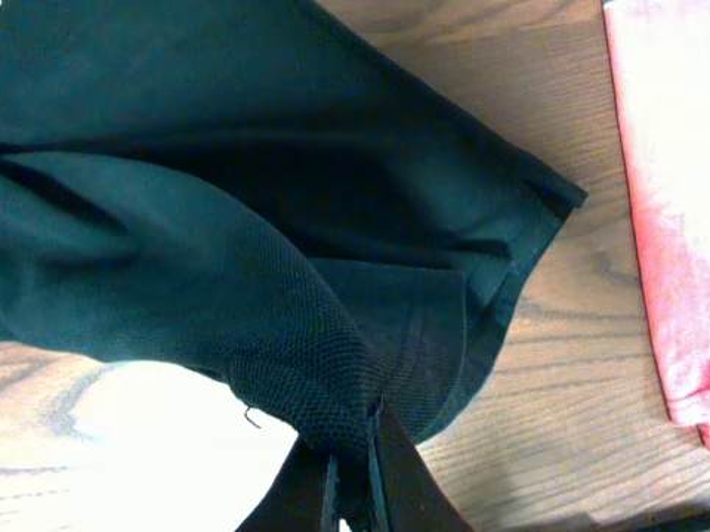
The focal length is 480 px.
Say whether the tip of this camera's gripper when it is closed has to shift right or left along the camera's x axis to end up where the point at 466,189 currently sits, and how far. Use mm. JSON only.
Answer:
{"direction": "right", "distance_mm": 82}

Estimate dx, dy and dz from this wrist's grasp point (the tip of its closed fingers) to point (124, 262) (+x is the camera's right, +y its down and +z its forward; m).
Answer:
(-0.145, -0.037, 0.208)

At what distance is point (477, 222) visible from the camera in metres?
0.348

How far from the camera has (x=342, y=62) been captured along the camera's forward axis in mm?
351

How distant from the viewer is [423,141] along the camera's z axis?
0.351 m

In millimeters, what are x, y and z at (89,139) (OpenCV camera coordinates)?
(-185, -88, 330)

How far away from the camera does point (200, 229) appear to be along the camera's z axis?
288mm

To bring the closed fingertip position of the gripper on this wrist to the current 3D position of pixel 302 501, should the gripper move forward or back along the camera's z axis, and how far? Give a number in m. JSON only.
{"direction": "back", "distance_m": 0.032}

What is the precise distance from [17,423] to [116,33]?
0.919ft

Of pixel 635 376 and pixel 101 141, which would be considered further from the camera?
pixel 635 376

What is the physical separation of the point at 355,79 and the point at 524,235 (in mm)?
169

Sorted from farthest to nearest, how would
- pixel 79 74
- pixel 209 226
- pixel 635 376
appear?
pixel 635 376 → pixel 79 74 → pixel 209 226

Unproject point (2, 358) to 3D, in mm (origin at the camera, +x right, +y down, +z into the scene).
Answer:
(-244, 64, 326)

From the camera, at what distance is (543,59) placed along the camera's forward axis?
0.370 meters

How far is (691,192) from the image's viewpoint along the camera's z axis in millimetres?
369

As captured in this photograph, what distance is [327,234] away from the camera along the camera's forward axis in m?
0.334

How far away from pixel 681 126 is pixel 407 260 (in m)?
0.242

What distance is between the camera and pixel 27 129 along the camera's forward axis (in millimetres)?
326

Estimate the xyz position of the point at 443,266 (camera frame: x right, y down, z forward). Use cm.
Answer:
(6.2, 0.0, 34.0)

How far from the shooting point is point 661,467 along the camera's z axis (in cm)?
36.0

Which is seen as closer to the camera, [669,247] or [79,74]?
[79,74]

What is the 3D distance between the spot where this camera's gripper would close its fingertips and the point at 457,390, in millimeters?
257

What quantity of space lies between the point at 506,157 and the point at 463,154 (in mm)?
32

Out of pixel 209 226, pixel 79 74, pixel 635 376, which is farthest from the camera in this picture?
pixel 635 376

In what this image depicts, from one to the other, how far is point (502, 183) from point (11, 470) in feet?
1.303

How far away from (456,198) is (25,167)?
29.6cm

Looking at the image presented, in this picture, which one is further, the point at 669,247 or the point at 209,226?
the point at 669,247
